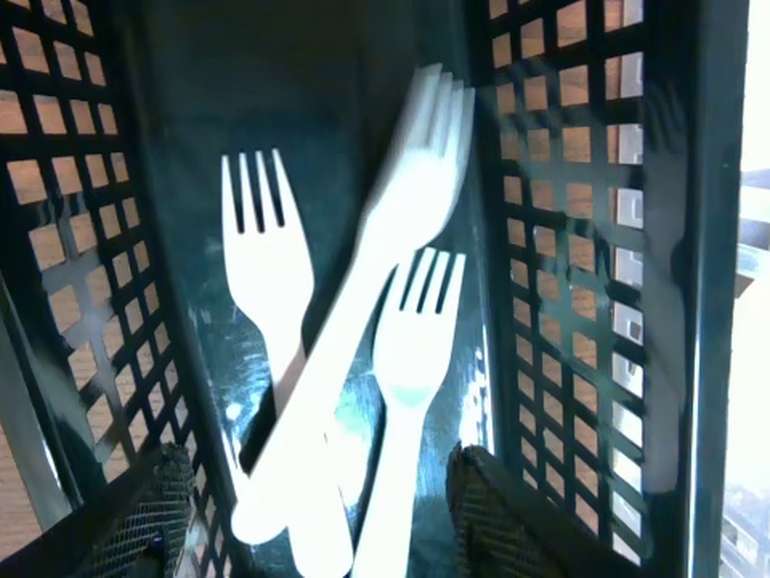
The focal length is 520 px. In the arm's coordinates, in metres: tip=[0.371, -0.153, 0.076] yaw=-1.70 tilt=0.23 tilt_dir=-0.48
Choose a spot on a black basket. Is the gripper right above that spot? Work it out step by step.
Black basket: pixel (72, 105)
Going straight down, the gripper lands at: (292, 341)
Error right in the picture ~ -0.051 m
Error up in the picture ~ 0.067 m
Picture right, in the arm's axes = (cos(yaw), sin(yaw)) = (cos(-1.70), sin(-1.70)) = (-0.129, -0.992)
Picture up, in the arm's axes = (-sin(yaw), cos(yaw)) = (0.992, -0.129)
Move = error right * picture right + error up * picture up = -0.051 * (-0.129, -0.992) + 0.067 * (0.992, -0.129) = (0.073, 0.042) m
Goal = tip + move = (0.371, -0.153) + (0.073, 0.042) = (0.444, -0.111) m
Distance to move = sqrt(0.073**2 + 0.042**2) = 0.084 m
Lined up (within 0.02 m)? 0.084 >= 0.02, so no
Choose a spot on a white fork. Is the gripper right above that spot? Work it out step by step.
White fork: pixel (411, 203)
Going straight down, the gripper lands at: (292, 341)
Error right in the picture ~ 0.034 m
Error up in the picture ~ 0.044 m
Picture right, in the arm's axes = (cos(yaw), sin(yaw)) = (cos(-1.70), sin(-1.70)) = (-0.129, -0.992)
Picture up, in the arm's axes = (-sin(yaw), cos(yaw)) = (0.992, -0.129)
Move = error right * picture right + error up * picture up = 0.034 * (-0.129, -0.992) + 0.044 * (0.992, -0.129) = (0.039, -0.039) m
Goal = tip + move = (0.371, -0.153) + (0.039, -0.039) = (0.410, -0.192) m
Distance to move = sqrt(0.039**2 + (-0.039)**2) = 0.055 m
Lined up (within 0.02 m)? 0.055 >= 0.02, so no
